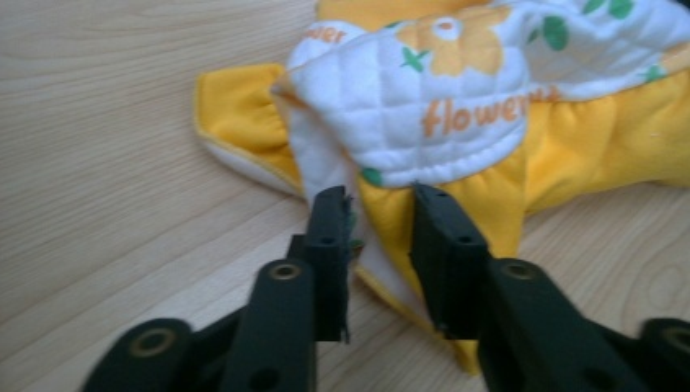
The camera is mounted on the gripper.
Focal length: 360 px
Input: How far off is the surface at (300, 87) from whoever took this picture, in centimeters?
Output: 9.0 centimeters.
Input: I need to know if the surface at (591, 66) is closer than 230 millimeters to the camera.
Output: Yes.
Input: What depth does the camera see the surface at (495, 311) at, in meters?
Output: 0.066 meters.
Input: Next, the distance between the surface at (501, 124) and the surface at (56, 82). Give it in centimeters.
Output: 16.8 centimeters.
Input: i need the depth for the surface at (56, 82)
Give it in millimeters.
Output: 143 millimeters.
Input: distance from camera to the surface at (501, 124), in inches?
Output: 3.4 inches.
